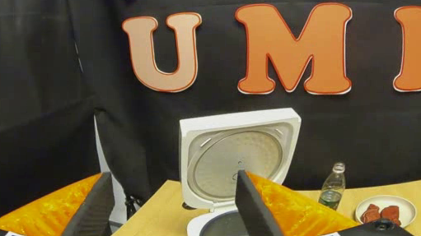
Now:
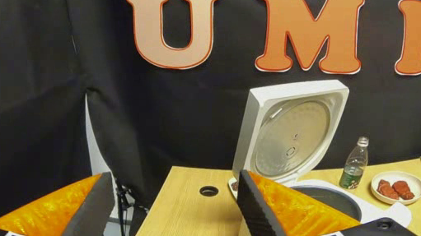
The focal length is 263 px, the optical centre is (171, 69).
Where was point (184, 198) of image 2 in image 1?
[167, 211]
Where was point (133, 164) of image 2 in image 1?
[140, 175]
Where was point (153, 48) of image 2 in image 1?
[148, 73]
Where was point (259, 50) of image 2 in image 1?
[241, 73]
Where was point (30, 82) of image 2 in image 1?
[38, 104]
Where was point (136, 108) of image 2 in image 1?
[140, 125]
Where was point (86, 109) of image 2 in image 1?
[95, 127]
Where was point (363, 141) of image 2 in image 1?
[339, 167]
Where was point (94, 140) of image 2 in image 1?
[102, 154]
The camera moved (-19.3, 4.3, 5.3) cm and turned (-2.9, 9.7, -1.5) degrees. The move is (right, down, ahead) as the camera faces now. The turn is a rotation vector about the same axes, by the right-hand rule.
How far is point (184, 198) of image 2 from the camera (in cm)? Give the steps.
Match in image 1: (167, 211)
Lens distortion: too large to triangulate
Estimated depth ≈ 68.6 cm
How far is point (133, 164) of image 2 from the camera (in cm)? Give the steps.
Match in image 1: (140, 175)
Lens distortion: too large to triangulate
Estimated depth ≈ 109.9 cm
